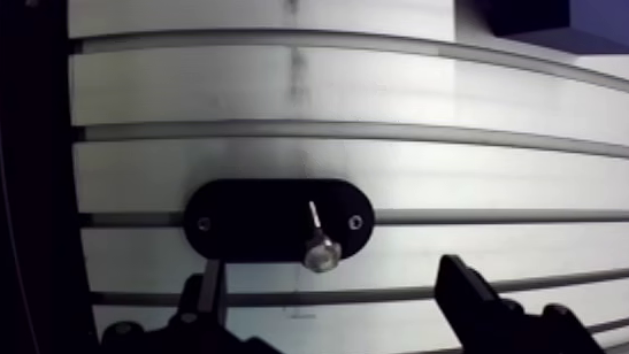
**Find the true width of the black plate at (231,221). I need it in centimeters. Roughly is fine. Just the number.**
4

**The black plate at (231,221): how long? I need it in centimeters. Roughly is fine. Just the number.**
10

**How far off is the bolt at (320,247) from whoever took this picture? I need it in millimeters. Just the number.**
195

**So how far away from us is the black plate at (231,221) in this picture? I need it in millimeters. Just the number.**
231

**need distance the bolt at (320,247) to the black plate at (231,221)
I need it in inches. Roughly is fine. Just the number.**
2

